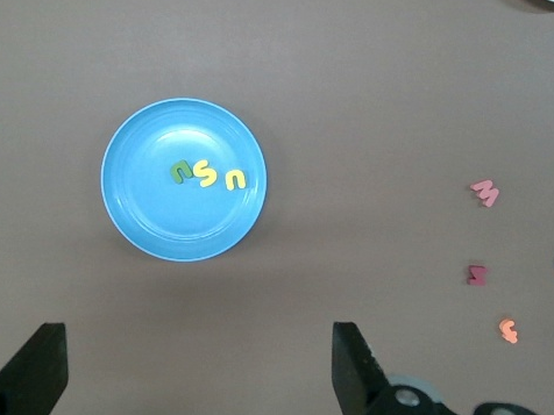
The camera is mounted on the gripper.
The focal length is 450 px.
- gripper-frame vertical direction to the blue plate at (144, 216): down
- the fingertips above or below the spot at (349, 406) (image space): above
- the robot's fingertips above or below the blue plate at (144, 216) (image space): below
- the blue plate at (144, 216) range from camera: 0.559 meters
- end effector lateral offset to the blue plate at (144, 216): 0.095 meters to the left
